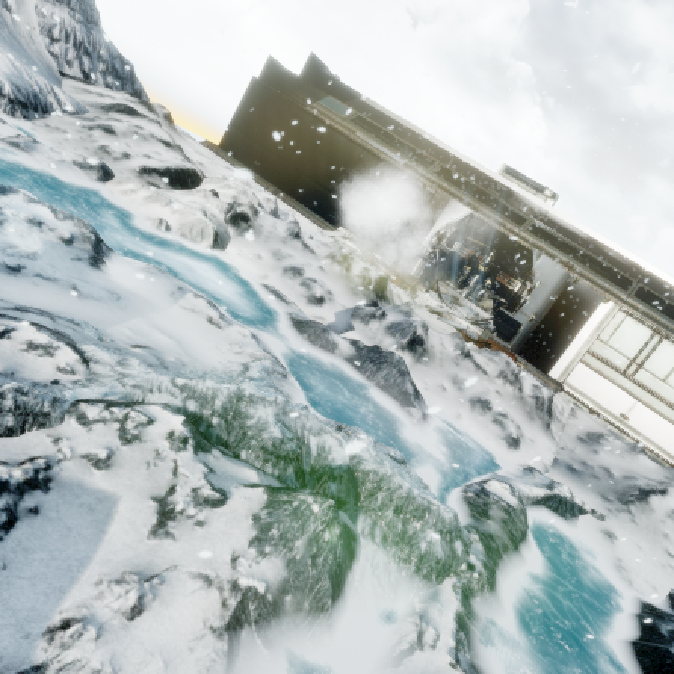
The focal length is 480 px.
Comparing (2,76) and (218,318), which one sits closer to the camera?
(218,318)

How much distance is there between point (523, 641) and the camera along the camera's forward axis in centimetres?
476

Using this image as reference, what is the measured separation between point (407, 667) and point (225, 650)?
142 centimetres

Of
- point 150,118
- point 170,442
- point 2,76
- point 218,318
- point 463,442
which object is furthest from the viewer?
point 150,118

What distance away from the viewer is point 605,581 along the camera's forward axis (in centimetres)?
668

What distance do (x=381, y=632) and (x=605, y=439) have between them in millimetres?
9083

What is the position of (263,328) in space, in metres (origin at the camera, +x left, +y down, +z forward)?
(1.18, -0.14, 8.36)

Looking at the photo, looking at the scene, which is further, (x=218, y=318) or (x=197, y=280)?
(x=197, y=280)

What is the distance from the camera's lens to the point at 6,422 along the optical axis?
341 cm

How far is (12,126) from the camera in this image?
421 inches

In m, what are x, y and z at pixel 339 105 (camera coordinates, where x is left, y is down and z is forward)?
(-0.18, -8.15, 17.13)

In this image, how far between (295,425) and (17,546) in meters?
2.51

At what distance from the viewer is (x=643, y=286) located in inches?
512

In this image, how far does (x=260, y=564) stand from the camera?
11.1 feet

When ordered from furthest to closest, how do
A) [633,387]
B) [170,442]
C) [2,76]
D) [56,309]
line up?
[633,387] > [2,76] > [56,309] > [170,442]

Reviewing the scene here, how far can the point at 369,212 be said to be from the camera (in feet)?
51.2

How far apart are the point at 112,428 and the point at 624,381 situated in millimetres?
12814

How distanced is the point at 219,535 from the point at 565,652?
14.1ft

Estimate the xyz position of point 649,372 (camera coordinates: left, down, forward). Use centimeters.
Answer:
(-841, 95, 1205)

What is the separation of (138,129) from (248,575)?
1206 cm

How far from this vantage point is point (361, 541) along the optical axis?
447 cm

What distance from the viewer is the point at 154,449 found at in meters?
3.74
